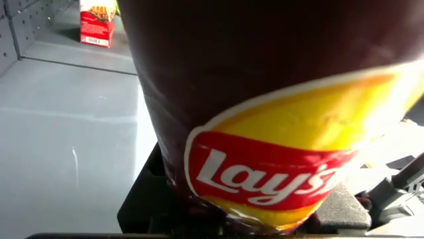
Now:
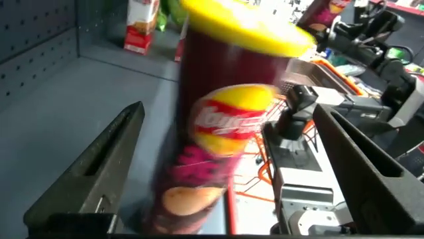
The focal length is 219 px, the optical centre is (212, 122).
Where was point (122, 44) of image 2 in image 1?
[78, 36]
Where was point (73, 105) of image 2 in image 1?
[29, 130]
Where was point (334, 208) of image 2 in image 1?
hidden
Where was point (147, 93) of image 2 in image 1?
[125, 97]
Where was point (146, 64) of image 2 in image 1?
[114, 59]
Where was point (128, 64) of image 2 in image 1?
[92, 61]
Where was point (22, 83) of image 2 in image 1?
out of view
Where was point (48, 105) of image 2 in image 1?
out of view
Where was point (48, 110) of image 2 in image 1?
out of view
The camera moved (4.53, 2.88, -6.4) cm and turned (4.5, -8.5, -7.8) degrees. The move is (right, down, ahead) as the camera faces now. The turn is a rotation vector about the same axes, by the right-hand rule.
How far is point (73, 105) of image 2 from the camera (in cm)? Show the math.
Same point in image 1: (29, 130)
Lens distortion: small
Corrected for the turn = (29, 130) rotated by (-4.5, 8.5, 7.8) degrees = (78, 125)
Parallax in y = 125 - 105 = 20 px
Pixels from centre = 125 - 122 = 3 px
Depth = (focal length * move down - pixels from centre * move ahead) / parallax = (219 * 2.88 - 3 * (-6.4)) / 20 = (630.72 - (-19.2)) / 20 = 649.92 / 20 = 32.5 cm
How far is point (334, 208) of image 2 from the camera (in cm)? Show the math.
Same point in image 1: hidden, so can't triangulate
Estimated depth ≈ 52.8 cm
